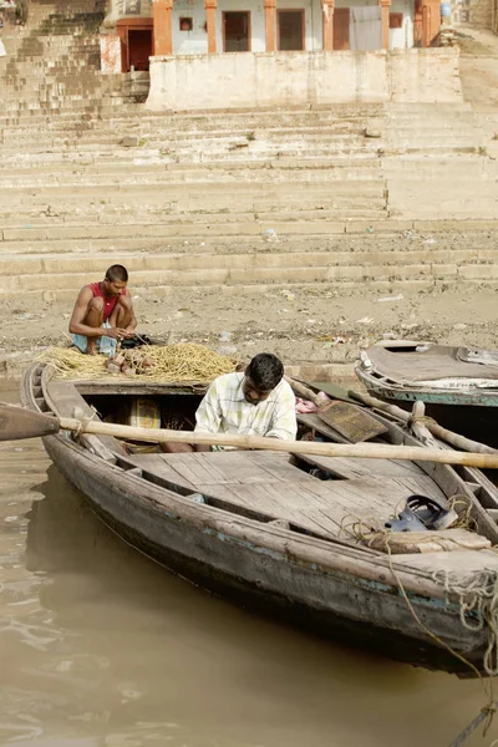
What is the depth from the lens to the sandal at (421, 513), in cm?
461.3
